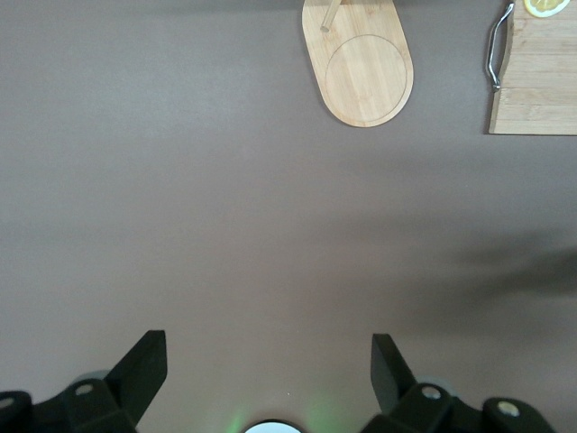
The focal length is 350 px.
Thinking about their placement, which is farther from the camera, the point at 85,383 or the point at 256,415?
the point at 256,415

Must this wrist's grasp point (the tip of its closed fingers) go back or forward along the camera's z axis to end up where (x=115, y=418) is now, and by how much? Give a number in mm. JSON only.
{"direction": "back", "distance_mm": 79}

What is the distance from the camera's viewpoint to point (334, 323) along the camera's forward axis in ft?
2.060

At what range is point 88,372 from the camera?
665 millimetres

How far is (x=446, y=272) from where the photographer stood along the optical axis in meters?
0.599

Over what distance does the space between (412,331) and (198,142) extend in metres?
0.494

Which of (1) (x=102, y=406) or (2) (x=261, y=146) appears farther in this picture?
(2) (x=261, y=146)

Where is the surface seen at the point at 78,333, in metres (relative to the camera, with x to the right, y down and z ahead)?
(-0.394, 0.210, 0.643)

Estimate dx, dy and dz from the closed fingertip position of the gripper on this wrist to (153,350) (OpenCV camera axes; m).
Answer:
(-0.044, -0.011, -0.028)

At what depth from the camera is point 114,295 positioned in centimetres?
62.2

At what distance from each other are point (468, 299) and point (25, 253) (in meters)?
0.778

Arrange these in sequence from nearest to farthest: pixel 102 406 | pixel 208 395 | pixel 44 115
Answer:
pixel 102 406
pixel 44 115
pixel 208 395

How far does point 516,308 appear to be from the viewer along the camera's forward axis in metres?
0.614

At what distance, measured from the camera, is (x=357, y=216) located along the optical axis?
576mm

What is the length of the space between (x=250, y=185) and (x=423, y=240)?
0.302 m

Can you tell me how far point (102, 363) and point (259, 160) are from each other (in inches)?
19.39

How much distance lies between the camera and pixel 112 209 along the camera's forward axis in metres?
0.580

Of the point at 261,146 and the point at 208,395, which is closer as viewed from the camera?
the point at 261,146

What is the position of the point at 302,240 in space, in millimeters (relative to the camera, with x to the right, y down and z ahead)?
(19, 34, 589)

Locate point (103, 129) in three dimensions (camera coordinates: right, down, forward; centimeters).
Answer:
(-29.6, -14.3, 54.6)

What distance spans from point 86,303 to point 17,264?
13.3cm

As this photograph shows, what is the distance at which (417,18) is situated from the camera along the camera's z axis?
498 millimetres

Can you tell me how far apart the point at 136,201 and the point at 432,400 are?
567mm

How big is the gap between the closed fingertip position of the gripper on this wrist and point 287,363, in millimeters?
529

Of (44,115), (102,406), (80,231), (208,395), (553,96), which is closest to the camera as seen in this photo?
(102,406)

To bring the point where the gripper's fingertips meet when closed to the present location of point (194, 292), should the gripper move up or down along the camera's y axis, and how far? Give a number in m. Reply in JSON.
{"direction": "down", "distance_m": 0.066}

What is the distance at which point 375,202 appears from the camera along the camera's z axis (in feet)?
1.867
